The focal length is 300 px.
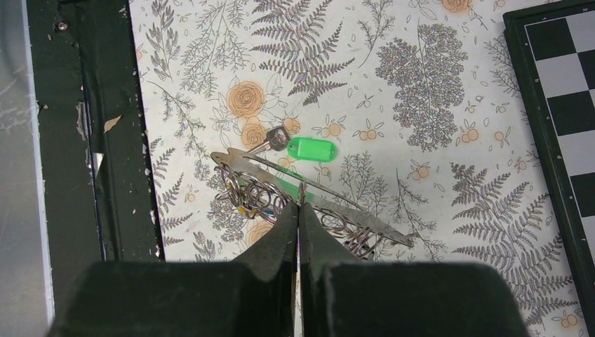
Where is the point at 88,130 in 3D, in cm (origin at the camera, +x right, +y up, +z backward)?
(-23.3, 4.5, -33.0)

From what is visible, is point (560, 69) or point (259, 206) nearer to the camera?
point (259, 206)

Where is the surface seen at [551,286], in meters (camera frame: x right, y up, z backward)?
(0.224, -0.102, -0.267)

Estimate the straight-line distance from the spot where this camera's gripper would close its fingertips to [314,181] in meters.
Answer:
0.15

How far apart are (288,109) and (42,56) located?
0.975 feet

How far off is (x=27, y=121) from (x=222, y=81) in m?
0.23

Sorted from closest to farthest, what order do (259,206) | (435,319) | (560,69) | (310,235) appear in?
(435,319) → (310,235) → (259,206) → (560,69)

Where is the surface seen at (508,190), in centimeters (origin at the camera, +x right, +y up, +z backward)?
(19.4, -1.7, -28.0)

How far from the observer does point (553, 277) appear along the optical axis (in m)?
0.27

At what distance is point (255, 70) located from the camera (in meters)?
0.32

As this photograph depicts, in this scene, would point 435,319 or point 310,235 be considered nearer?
point 435,319

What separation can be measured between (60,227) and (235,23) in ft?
0.95

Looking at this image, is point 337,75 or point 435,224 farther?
point 337,75

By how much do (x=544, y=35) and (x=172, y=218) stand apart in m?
0.40

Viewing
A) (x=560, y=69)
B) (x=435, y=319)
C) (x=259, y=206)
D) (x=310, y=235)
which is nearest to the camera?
(x=435, y=319)

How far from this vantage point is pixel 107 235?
316 mm

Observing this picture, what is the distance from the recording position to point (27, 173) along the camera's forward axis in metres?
0.33

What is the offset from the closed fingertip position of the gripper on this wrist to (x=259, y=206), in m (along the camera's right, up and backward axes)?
(-0.022, -0.001, -0.019)

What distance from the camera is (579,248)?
25.0cm

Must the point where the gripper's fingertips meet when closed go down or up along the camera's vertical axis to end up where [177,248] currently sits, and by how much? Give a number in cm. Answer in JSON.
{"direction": "down", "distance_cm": 5.9}

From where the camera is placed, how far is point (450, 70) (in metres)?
0.30

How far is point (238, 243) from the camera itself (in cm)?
30.1

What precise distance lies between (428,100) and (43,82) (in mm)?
424

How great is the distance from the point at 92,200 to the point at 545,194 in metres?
0.45

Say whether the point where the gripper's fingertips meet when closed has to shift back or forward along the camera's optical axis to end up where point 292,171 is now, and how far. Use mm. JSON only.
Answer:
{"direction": "forward", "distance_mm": 153}

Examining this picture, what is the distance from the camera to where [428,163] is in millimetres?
291

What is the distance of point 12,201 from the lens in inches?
12.99
